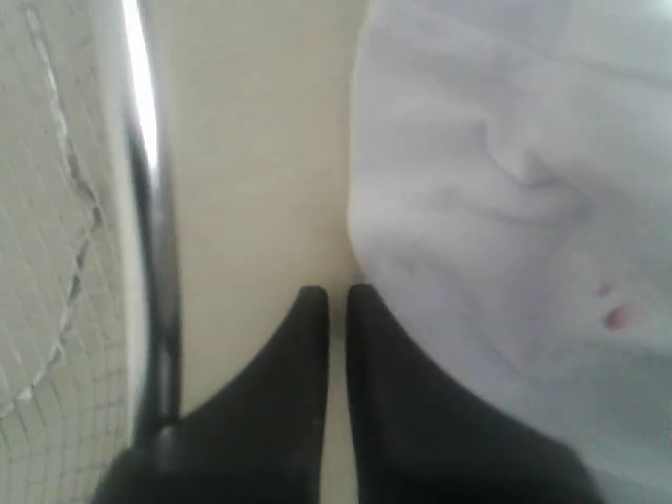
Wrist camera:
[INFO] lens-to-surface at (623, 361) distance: 11.4 centimeters
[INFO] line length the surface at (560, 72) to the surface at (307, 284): 7.3 centimeters
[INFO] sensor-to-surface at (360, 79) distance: 11.8 centimeters
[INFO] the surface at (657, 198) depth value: 10.8 centimeters
